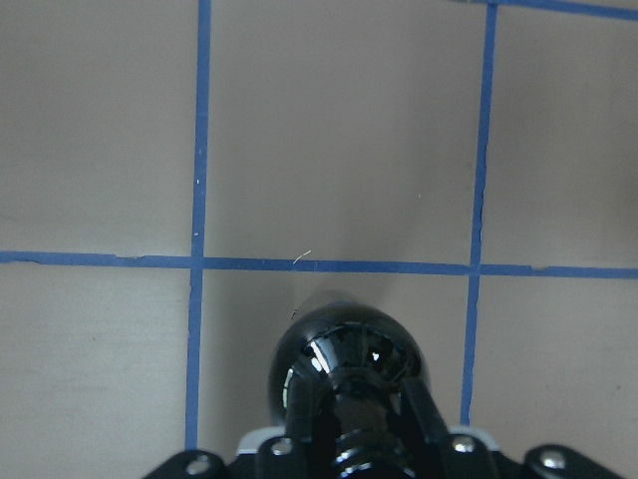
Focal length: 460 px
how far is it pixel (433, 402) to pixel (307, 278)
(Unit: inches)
about 10.2 inches

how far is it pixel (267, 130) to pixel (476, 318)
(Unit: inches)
about 9.8 inches

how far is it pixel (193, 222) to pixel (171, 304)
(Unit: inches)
about 2.8 inches

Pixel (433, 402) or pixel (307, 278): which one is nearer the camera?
pixel (433, 402)

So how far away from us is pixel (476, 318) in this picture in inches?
about 16.4 inches

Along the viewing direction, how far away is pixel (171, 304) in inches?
about 15.0 inches

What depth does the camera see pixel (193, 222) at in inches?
about 15.0 inches

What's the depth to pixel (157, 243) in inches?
about 14.9 inches

